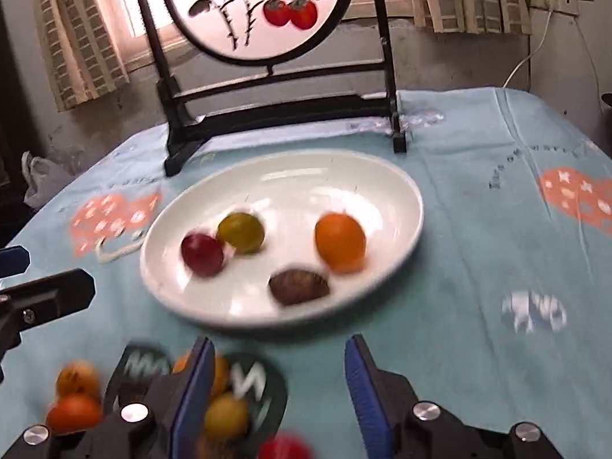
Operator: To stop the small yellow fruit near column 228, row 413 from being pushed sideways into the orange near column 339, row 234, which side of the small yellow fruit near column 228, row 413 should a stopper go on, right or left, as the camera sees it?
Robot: Right
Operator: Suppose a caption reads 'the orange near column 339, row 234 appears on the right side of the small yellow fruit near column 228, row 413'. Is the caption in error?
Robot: No
